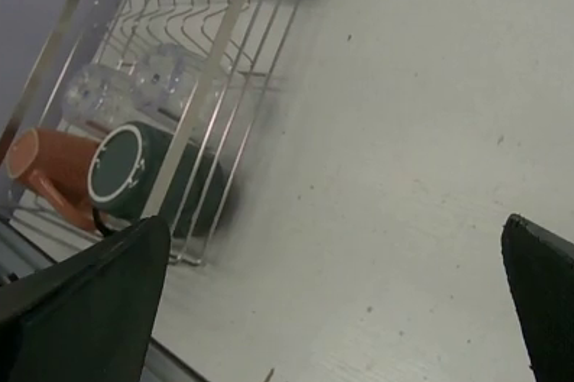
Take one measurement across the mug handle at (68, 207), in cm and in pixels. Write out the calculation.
True span ≈ 8.3 cm
Edges: (31, 176), (96, 231)
Apparent span = √((96 − 31)² + (231 − 176)²) = 85 px
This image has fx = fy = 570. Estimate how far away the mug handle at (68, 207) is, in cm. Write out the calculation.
Distance from the camera = focal length × true span / apparent span = 570 × 8.3 / 85 = 55.7 cm
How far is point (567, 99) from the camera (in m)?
0.405
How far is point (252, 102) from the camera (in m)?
0.592
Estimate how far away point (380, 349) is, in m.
0.412
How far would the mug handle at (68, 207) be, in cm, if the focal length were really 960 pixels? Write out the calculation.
Distance from the camera = focal length × true span / apparent span = 960 × 8.3 / 85 = 93.7 cm
